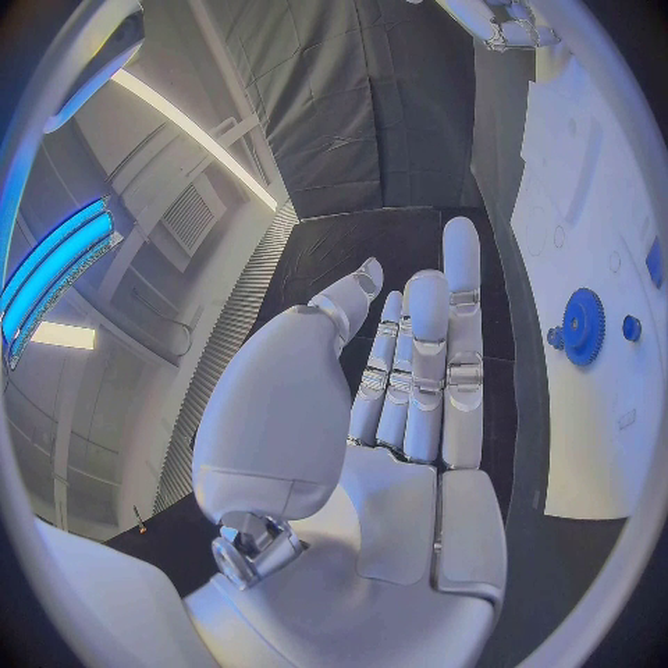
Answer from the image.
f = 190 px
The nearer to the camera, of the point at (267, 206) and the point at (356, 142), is the point at (356, 142).
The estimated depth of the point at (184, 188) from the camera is 1.19 meters.
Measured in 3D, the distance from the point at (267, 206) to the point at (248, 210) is 0.43 meters.
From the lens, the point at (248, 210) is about 2.02 meters away.
